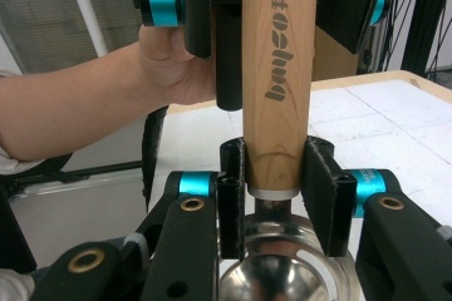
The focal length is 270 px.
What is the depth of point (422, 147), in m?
0.375
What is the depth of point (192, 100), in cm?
23.7
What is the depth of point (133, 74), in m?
0.230
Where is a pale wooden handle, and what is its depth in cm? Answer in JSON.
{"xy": [278, 20], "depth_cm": 9.0}
